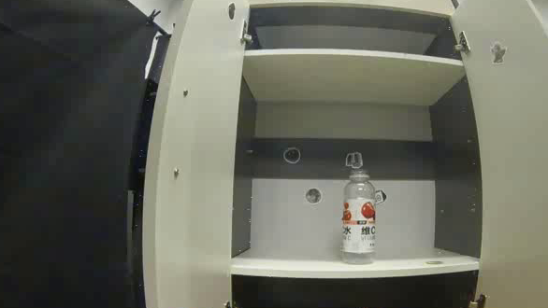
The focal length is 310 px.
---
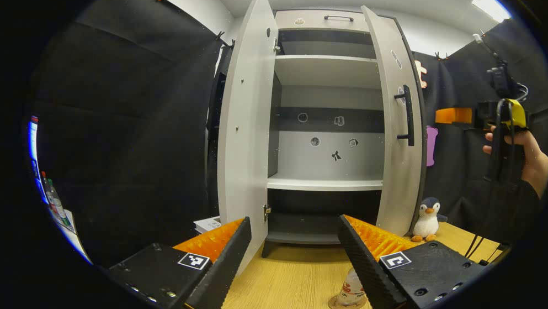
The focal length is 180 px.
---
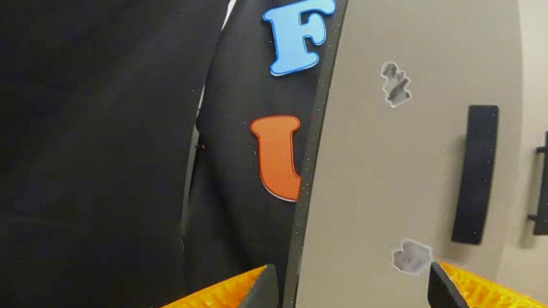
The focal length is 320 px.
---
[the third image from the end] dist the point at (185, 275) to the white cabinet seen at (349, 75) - 54.8 centimetres
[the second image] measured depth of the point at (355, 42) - 49.7 centimetres
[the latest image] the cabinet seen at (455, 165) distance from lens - 28.4 centimetres
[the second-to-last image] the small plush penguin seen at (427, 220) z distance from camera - 45.2 centimetres
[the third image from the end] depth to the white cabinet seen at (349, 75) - 62.2 centimetres
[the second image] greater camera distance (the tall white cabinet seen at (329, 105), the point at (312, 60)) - The tall white cabinet seen at (329, 105)
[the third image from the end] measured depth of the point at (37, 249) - 60.6 centimetres
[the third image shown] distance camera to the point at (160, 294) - 88.9 centimetres
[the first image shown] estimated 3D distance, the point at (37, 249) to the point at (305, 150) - 81.9 centimetres
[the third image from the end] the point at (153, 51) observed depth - 125.7 centimetres
